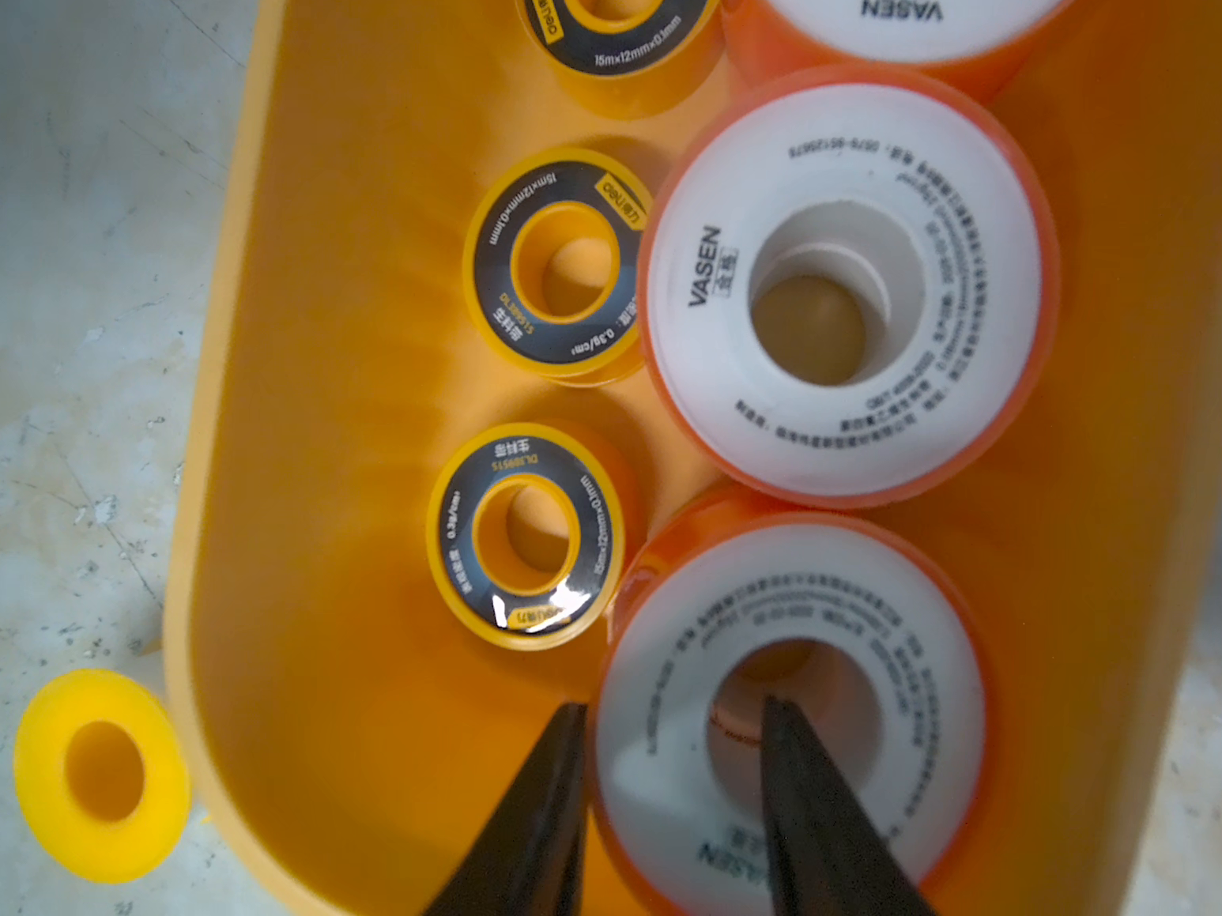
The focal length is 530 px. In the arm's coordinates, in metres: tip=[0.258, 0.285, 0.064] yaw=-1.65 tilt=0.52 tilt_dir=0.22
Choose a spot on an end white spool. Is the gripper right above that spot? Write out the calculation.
End white spool: pixel (784, 593)
Spot straight below the gripper: (661, 734)
Gap right in the picture ≈ 0.021 m
Gap up in the picture ≈ 0.026 m
Picture right, in the arm's axes = (cos(yaw), sin(yaw)) = (cos(-1.65), sin(-1.65)) = (-0.079, -0.997)
Picture up, in the arm's axes = (-sin(yaw), cos(yaw)) = (0.997, -0.079)
Move = gap right × picture right + gap up × picture up = 0.021 × (-0.079, -0.997) + 0.026 × (0.997, -0.079) = (0.024, -0.023) m
Goal = tip + move = (0.258, 0.285) + (0.024, -0.023) = (0.282, 0.262) m
Distance to move = √(0.024² + (-0.023)²) = 0.033 m
Lined up (within 0.02 m)? 0.033 ≥ 0.02, so no
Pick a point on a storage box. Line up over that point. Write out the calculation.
Storage box: pixel (274, 379)
Spot straight below the gripper: (661, 734)
Gap right in the picture ≈ -0.075 m
Gap up in the picture ≈ 0.059 m
Picture right, in the arm's axes = (cos(yaw), sin(yaw)) = (cos(-1.65), sin(-1.65)) = (-0.079, -0.997)
Picture up, in the arm's axes = (-sin(yaw), cos(yaw)) = (0.997, -0.079)
Move = gap right × picture right + gap up × picture up = -0.075 × (-0.079, -0.997) + 0.059 × (0.997, -0.079) = (0.065, 0.070) m
Goal = tip + move = (0.258, 0.285) + (0.065, 0.070) = (0.323, 0.355) m
Distance to move = √(0.065² + 0.070²) = 0.096 m
Lined up before the move (within 0.02 m)? 0.096 ≥ 0.02, so no
